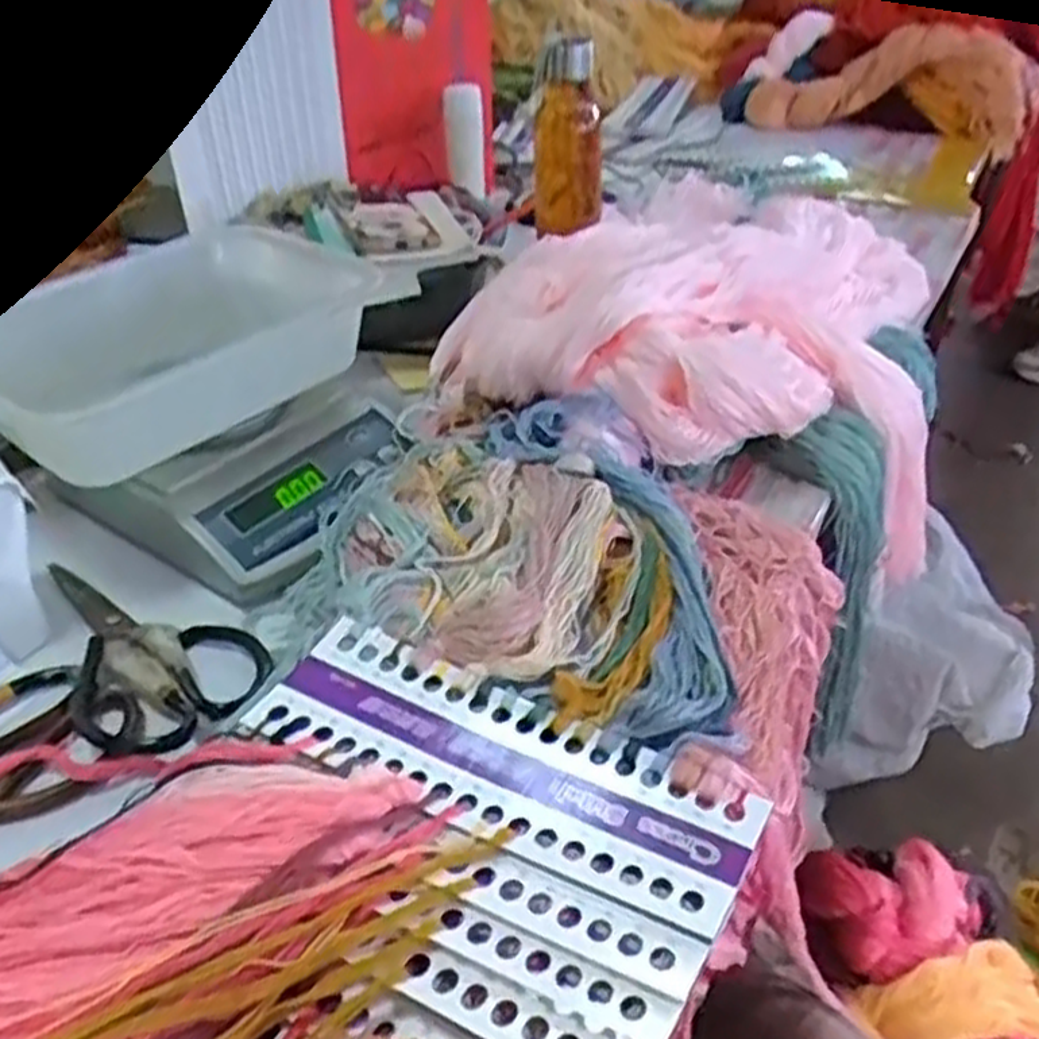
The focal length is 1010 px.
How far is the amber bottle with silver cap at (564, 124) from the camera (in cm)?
94.3
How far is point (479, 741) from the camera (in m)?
0.473
